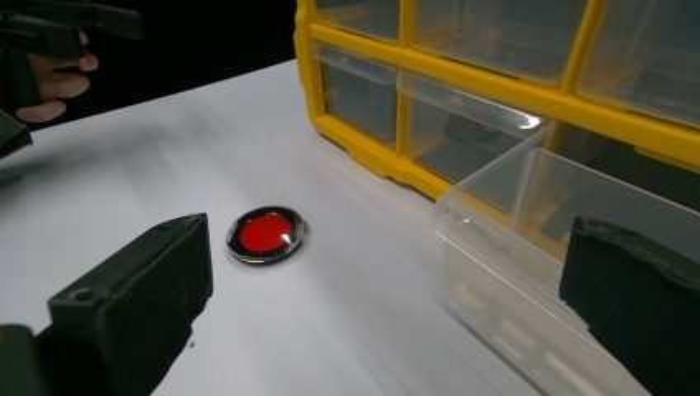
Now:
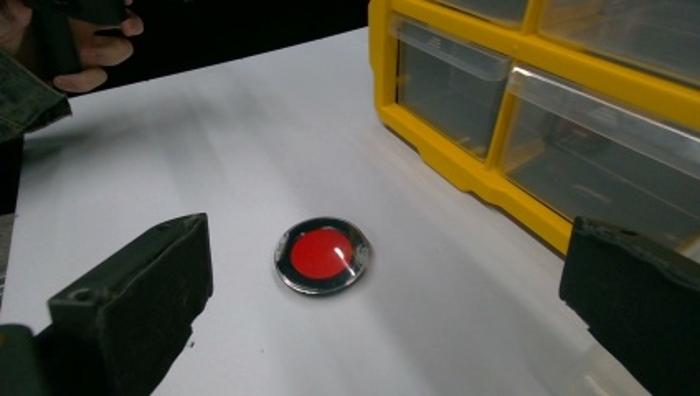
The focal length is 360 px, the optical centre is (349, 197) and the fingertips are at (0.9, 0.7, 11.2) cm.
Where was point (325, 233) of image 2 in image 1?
[269, 217]
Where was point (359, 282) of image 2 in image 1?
[297, 251]
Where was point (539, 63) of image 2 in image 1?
[415, 68]
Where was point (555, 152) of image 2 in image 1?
[453, 141]
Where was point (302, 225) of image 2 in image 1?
[250, 213]
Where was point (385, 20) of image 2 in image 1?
[307, 46]
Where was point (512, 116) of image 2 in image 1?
[407, 111]
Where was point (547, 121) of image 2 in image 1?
[444, 117]
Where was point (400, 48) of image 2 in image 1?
[323, 69]
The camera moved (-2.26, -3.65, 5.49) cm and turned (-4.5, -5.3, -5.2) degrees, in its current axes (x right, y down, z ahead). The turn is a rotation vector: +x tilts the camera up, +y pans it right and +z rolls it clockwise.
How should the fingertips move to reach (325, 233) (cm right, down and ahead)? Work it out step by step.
Same point in image 1: (269, 217)
Lens distortion: small
With the camera's turn undone = (269, 217) rotated by (4.5, 5.3, 5.2) degrees = (303, 183)
Shift in y = 183 - 233 = -50 px
Pixels from centre = 183 - 197 = -14 px
Depth = (focal length * move down - pixels from centre * move ahead) / shift = (360 * (-3.65) - (-14) * 5.49) / (-50) = (-1314 - (-76.86)) / (-50) = -1237.14 / (-50) = 24.7 cm
Right of the camera = (x - centre x) * depth / focal length = (325 - 349) * 24.7 / 360 = -1.6 cm
Down from the camera = (y - centre y) * depth / focal length = (233 - 197) * 24.7 / 360 = 2.5 cm
Offset = (right, down, depth) - fingertips = (-1.6, 2.5, 24.7) - (0.9, 0.7, 11.2) = (-2.5, 1.8, 13.5) cm
Is that point where the fingertips would close? no
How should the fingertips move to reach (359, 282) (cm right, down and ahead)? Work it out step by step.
Same point in image 1: (297, 251)
Lens distortion: small
With the camera's turn undone = (297, 251) rotated by (4.5, 5.3, 5.2) degrees = (328, 219)
Shift in y = 219 - 282 = -63 px
Pixels from centre = 219 - 197 = 22 px
Depth = (focal length * move down - pixels from centre * move ahead) / shift = (360 * (-3.65) - 22 * 5.49) / (-63) = (-1314 - 120.78) / (-63) = -1434.78 / (-63) = 22.8 cm
Right of the camera = (x - centre x) * depth / focal length = (359 - 349) * 22.8 / 360 = 0.6 cm
Down from the camera = (y - centre y) * depth / focal length = (282 - 197) * 22.8 / 360 = 5.4 cm
Offset = (right, down, depth) - fingertips = (0.6, 5.4, 22.8) - (0.9, 0.7, 11.2) = (-0.3, 4.7, 11.6) cm
Is that point where the fingertips would close? no
